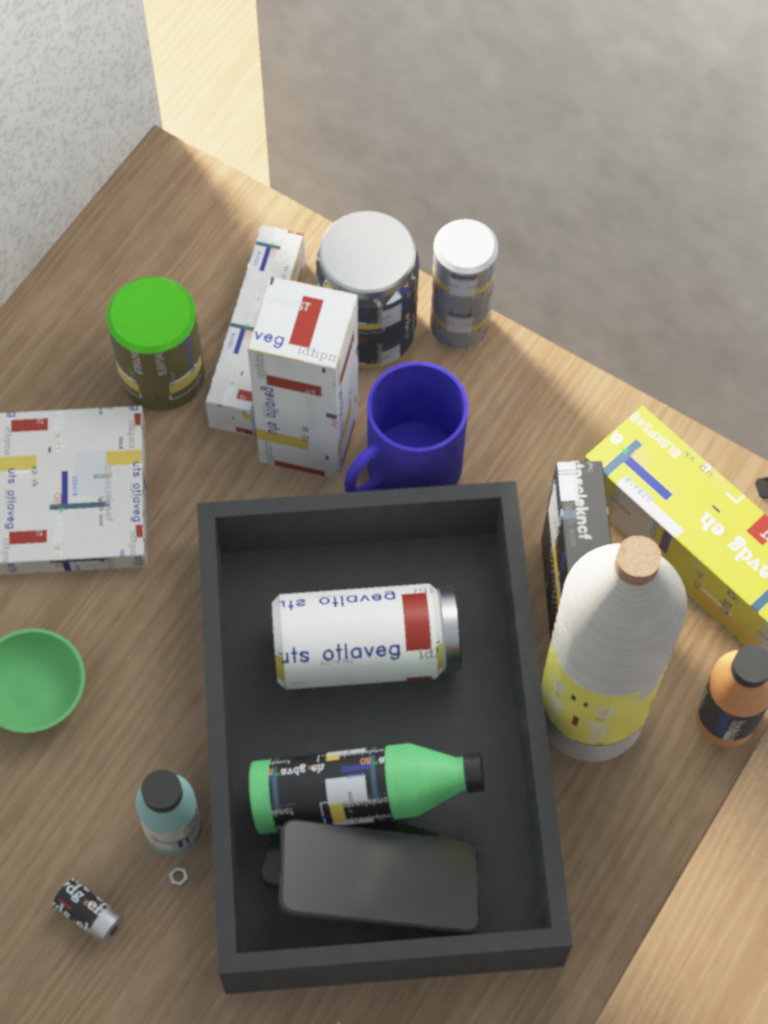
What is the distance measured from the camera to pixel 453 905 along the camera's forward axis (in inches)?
59.04

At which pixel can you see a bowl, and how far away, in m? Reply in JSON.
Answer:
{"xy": [38, 680], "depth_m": 1.603}

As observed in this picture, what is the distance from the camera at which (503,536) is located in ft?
5.253

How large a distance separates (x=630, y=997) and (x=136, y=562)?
105.3cm

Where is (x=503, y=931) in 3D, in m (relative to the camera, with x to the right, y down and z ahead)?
(0.092, 0.324, 1.520)

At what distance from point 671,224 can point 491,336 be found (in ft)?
0.763

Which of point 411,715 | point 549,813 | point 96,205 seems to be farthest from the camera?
point 96,205

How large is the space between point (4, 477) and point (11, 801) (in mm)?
276

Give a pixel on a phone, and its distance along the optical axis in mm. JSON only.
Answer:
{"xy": [378, 877], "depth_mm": 1493}

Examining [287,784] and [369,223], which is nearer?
[287,784]

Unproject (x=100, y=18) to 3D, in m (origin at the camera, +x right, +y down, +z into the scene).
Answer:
(-0.237, -0.412, 1.644)

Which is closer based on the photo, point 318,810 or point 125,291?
point 318,810

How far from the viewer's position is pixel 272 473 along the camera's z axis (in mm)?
1688

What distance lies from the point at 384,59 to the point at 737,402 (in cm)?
50.7

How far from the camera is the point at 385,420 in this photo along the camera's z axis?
168.1 cm

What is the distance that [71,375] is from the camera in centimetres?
172.7

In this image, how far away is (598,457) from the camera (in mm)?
1619

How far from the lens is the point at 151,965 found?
1510mm

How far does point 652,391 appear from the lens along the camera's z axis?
83.41 inches
